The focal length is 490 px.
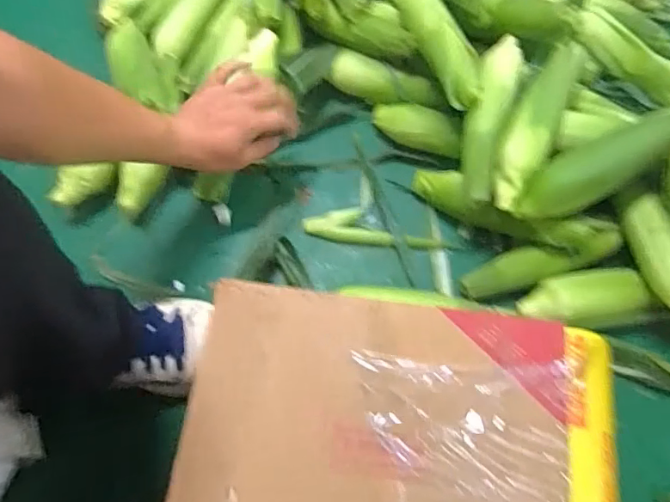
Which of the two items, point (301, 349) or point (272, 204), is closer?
point (301, 349)

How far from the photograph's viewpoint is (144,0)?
0.755m

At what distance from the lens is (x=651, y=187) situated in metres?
0.548

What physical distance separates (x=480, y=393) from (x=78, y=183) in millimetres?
551

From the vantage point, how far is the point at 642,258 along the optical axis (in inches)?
21.82

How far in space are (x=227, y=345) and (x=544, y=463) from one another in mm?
265

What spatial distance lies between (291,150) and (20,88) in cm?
37.6

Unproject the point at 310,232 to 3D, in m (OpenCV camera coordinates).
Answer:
(-0.031, -0.024, 0.654)

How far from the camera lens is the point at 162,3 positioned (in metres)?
0.744

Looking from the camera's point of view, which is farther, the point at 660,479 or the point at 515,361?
the point at 660,479

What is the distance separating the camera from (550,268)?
1.912ft

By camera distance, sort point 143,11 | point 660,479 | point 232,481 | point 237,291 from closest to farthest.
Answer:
1. point 232,481
2. point 237,291
3. point 660,479
4. point 143,11

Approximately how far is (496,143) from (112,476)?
1.856 ft

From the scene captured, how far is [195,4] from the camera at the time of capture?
29.06 inches

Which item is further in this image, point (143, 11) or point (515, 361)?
point (143, 11)

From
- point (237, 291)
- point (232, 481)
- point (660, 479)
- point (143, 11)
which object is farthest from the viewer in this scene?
point (143, 11)

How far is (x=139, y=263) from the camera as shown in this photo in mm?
654

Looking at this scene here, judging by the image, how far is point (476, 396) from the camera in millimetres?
381

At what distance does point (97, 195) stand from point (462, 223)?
0.481 m

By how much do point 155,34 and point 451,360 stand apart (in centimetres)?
63.1

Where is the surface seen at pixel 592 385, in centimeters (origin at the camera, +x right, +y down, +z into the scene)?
(26.6, 13.9, 49.4)

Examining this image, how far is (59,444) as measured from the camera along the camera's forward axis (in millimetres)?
553

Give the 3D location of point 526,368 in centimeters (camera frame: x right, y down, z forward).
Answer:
(15.5, 9.5, 39.0)
